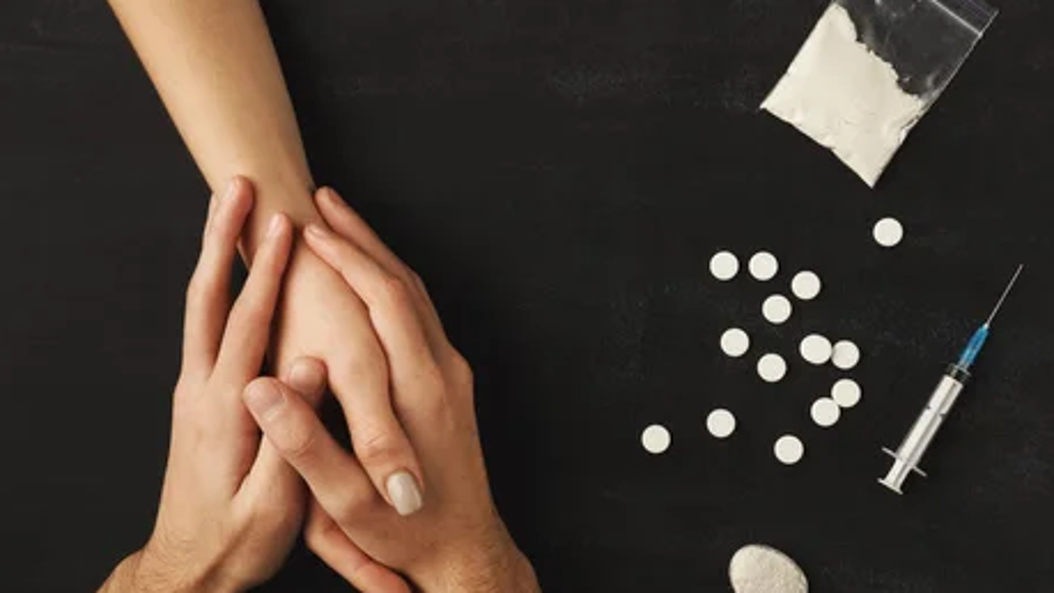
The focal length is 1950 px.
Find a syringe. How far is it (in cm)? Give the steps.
Position in the image: (940, 403)
Edge pixels: (889, 488), (1023, 265)
Size in the image = √((1023 − 889)² + (488 − 265)²) = 260 px
Actual size ≈ 11.0 cm
Distance = focal length × actual size / size in the image = 1950 × 11.0 / 260 = 82.5 cm
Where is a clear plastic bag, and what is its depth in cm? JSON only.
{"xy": [880, 56], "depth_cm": 85.4}
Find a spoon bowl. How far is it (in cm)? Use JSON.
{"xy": [770, 584], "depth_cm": 83.2}
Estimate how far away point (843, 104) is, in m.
0.847
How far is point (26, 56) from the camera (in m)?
0.858
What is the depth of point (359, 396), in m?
0.803
